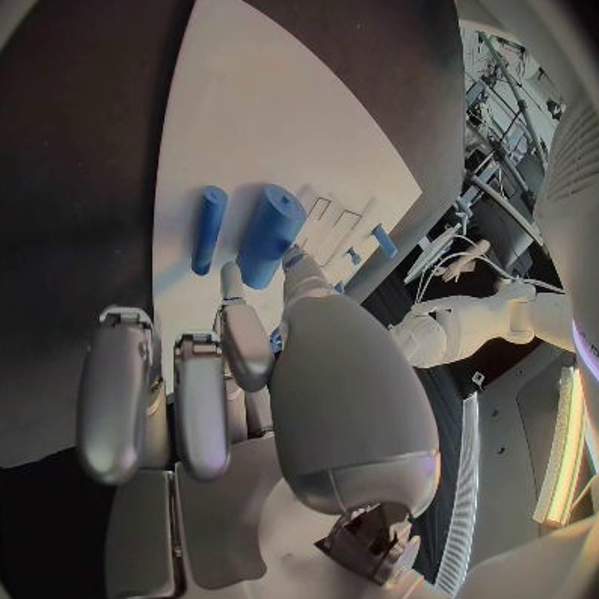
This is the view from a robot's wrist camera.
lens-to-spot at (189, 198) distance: 10.0 centimetres
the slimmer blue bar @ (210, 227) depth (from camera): 10.6 centimetres
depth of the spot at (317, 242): 20.0 centimetres
